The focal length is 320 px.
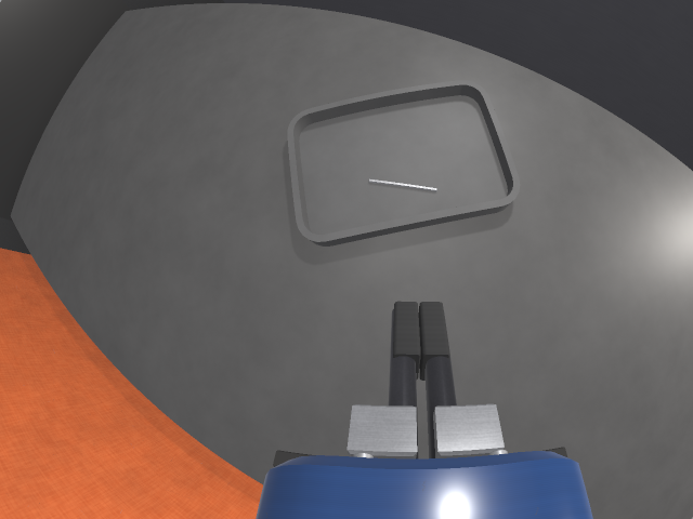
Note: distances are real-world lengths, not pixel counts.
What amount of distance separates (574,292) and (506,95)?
249 millimetres

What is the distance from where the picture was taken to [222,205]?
371 mm

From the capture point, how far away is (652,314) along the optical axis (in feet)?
0.827

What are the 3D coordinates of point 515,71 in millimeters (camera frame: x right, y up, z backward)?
(212, 247, -328)

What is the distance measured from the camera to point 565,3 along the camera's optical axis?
1.239ft

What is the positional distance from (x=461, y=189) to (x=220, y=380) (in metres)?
0.343

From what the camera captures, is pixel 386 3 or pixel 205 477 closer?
pixel 205 477

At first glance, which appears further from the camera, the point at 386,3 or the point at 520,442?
the point at 386,3

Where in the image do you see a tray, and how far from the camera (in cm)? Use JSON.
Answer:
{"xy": [399, 149], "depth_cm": 33.6}

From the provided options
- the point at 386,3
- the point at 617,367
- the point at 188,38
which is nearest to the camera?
the point at 617,367

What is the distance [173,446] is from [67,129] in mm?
686

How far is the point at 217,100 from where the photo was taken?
40.4cm

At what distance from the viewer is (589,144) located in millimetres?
296

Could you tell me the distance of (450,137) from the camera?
0.327 meters

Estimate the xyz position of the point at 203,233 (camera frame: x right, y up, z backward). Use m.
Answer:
(-0.177, 0.032, -0.371)

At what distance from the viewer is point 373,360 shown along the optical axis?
0.312m

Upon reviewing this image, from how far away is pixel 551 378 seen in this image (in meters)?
0.272

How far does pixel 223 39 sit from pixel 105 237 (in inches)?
14.49
